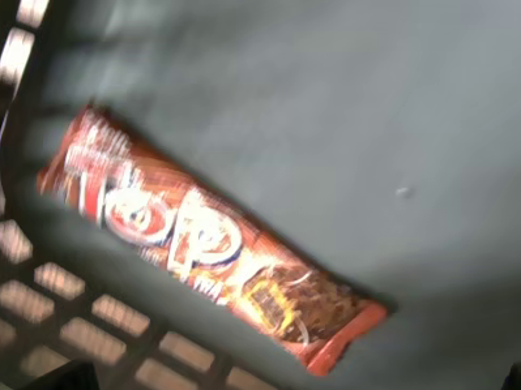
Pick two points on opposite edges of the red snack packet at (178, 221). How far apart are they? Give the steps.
Real size ≈ 17.0 cm
Edges: (61, 143), (353, 339)
Apparent size = √((353 − 61)² + (339 − 143)²) = 352 px
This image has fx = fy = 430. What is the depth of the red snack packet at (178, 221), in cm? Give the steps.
Distance = focal length × real size / apparent size = 430 × 17.0 / 352 = 20.8 cm
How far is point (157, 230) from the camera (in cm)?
20.1
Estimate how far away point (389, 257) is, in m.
0.207
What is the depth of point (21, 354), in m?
0.162
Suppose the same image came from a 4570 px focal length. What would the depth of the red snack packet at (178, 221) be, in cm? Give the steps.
Distance = focal length × real size / apparent size = 4570 × 17.0 / 352 = 220.7 cm
